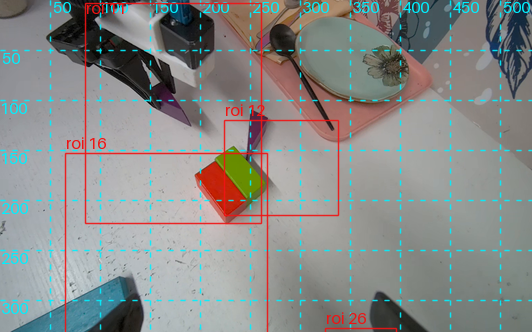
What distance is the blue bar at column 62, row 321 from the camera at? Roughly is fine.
Roughly 189 mm.

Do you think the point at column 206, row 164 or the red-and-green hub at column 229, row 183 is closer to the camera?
The red-and-green hub at column 229, row 183.

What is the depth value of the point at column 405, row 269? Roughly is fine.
Roughly 270 mm.

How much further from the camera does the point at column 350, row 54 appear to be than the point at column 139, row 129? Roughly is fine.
Roughly 124 mm.

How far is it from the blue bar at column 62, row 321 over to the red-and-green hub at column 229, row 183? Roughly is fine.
Roughly 187 mm.

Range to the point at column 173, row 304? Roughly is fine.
Roughly 219 mm.

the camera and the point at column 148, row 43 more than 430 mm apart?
No.

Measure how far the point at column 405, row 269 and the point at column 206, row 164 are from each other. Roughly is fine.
Roughly 268 mm.

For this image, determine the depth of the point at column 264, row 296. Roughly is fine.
Roughly 234 mm.

